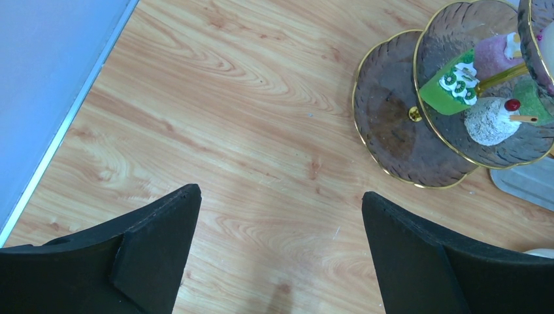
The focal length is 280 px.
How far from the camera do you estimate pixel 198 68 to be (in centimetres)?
39.8

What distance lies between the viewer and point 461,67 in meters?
0.290

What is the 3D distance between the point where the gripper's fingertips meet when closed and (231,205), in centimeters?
25.1

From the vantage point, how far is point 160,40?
39.3 cm

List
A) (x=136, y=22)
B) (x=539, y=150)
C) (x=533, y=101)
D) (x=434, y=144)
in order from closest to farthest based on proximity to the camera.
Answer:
1. (x=533, y=101)
2. (x=539, y=150)
3. (x=136, y=22)
4. (x=434, y=144)

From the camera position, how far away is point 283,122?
41.0 centimetres

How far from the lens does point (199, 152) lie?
387mm

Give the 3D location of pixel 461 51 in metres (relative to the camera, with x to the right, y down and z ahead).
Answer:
(0.210, -0.127, 0.326)

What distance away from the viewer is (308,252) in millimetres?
397

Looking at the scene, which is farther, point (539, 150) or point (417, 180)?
point (417, 180)

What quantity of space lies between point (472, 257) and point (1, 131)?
19.30 inches

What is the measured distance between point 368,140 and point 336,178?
0.233 feet

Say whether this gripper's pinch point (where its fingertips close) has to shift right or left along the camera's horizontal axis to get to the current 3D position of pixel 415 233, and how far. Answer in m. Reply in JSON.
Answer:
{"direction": "right", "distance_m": 0.043}

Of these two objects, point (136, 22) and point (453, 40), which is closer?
point (453, 40)

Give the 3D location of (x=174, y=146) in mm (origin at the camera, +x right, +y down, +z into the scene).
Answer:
(-146, -18, 382)

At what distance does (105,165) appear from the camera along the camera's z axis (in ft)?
1.198

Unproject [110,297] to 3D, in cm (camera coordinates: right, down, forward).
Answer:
(-4.5, 3.6, 7.3)

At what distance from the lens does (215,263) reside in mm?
375

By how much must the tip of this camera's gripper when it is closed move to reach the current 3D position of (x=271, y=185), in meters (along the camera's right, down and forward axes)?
(-0.014, 0.017, 0.249)

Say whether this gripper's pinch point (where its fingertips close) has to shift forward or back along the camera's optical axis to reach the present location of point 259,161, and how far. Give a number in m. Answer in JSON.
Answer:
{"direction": "forward", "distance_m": 0.250}

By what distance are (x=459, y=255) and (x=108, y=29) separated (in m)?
0.468

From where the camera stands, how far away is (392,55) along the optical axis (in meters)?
0.413

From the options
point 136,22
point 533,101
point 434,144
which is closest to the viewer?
point 533,101

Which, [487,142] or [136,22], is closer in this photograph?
[487,142]

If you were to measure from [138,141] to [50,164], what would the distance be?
11.0 centimetres

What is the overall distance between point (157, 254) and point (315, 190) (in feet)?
1.052

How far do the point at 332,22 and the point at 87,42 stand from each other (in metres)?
0.352
